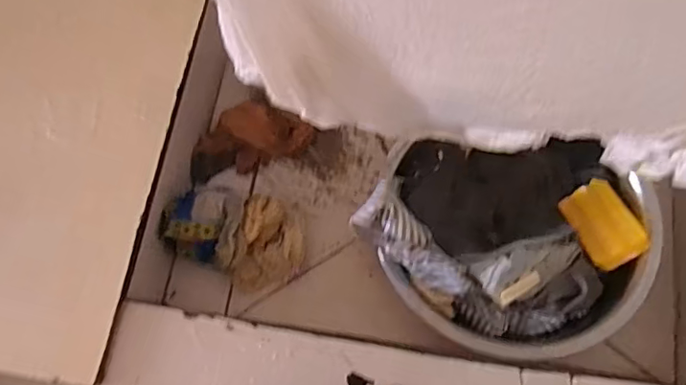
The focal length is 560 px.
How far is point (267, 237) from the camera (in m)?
0.72
